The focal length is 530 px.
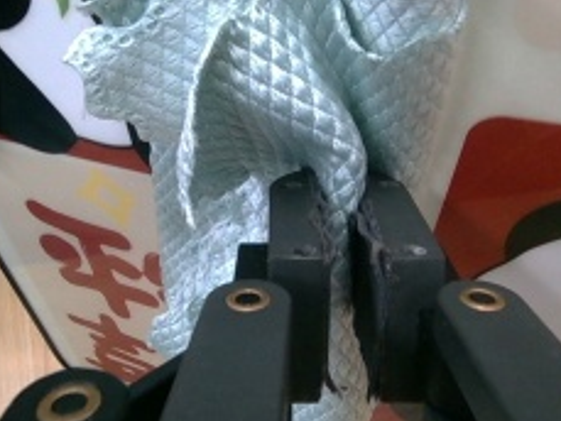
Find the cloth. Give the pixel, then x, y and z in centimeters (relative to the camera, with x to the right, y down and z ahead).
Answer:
(287, 30), at (0.1, -2.8, 8.2)

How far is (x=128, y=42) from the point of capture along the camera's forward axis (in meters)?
0.085

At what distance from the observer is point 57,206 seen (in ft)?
0.545

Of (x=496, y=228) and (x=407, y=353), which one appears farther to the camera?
(x=496, y=228)

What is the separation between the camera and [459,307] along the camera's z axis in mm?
68

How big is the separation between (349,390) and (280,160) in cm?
4.3

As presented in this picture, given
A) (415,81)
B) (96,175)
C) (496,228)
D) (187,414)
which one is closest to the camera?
(187,414)

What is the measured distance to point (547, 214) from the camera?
9.7 centimetres

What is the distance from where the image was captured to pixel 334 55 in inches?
3.25

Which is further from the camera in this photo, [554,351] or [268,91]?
[268,91]

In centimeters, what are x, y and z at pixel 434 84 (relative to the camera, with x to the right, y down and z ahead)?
(2.3, -1.9, 7.7)

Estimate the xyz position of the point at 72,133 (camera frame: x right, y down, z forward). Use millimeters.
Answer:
(-54, -20, 139)

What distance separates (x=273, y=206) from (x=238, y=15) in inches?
1.19

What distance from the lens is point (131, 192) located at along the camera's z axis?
14.6 centimetres

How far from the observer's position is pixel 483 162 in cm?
9.5

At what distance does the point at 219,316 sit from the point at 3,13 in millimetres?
98

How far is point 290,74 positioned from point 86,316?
161 mm

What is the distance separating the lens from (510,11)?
7.7 cm
